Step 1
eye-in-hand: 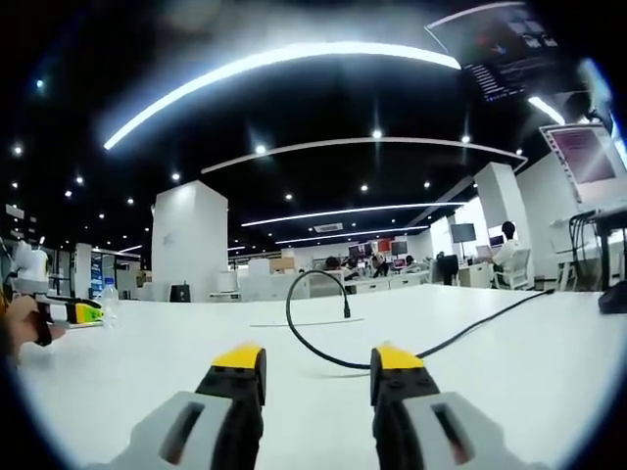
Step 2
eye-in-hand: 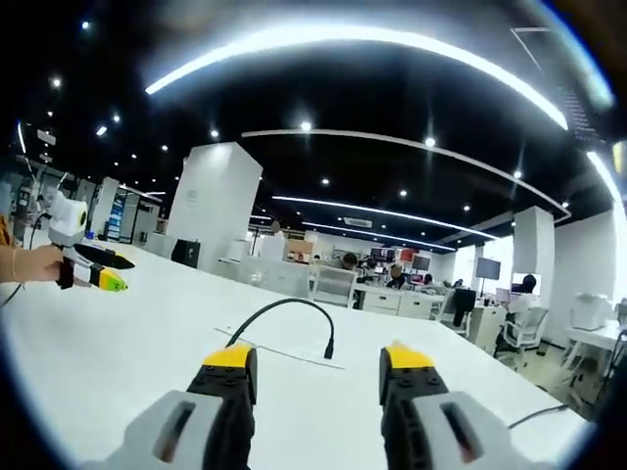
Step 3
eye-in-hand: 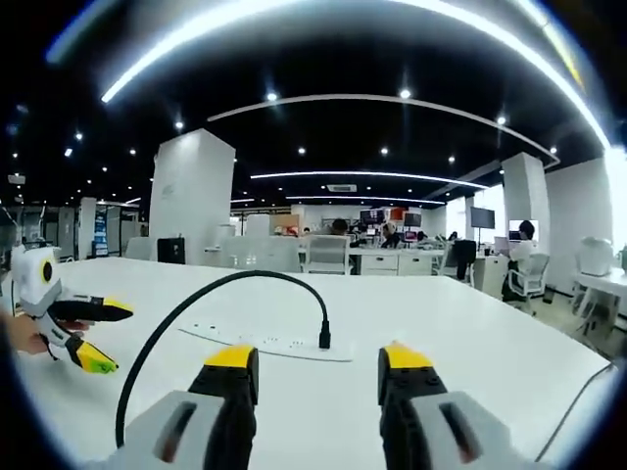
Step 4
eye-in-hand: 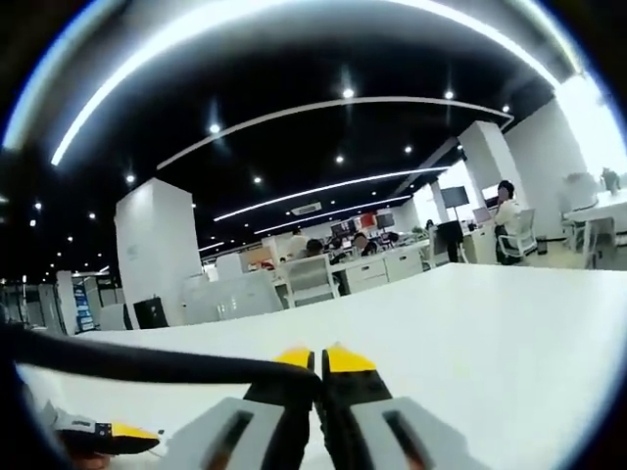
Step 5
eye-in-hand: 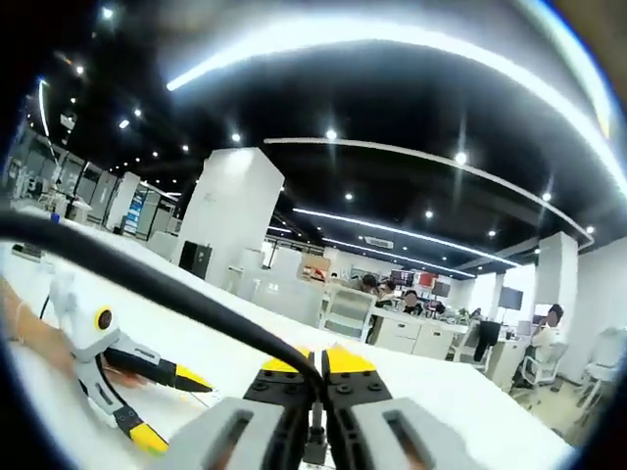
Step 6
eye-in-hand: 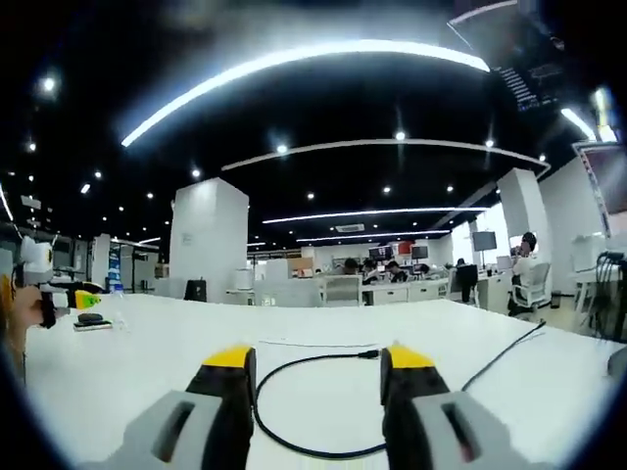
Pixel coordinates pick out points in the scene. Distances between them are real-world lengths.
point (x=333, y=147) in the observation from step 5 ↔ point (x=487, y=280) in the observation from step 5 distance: 5.0 m
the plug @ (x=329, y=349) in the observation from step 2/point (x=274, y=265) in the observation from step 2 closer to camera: the plug @ (x=329, y=349) in the observation from step 2
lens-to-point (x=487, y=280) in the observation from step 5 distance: 4.0 m
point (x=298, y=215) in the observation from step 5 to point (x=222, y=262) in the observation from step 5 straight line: 2.6 m
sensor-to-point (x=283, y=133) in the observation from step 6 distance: 2.5 m
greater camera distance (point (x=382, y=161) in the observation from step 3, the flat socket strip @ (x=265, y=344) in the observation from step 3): point (x=382, y=161) in the observation from step 3
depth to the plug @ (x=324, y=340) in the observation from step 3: 0.3 m
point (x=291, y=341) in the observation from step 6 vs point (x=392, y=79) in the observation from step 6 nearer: point (x=291, y=341) in the observation from step 6
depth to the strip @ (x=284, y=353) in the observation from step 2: 0.4 m
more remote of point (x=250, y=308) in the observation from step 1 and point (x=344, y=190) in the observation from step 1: point (x=344, y=190) in the observation from step 1
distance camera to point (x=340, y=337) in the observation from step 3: 0.3 m
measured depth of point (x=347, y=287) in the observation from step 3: 0.7 m
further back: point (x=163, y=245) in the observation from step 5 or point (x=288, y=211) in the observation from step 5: point (x=288, y=211) in the observation from step 5
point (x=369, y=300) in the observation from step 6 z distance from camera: 2.4 m
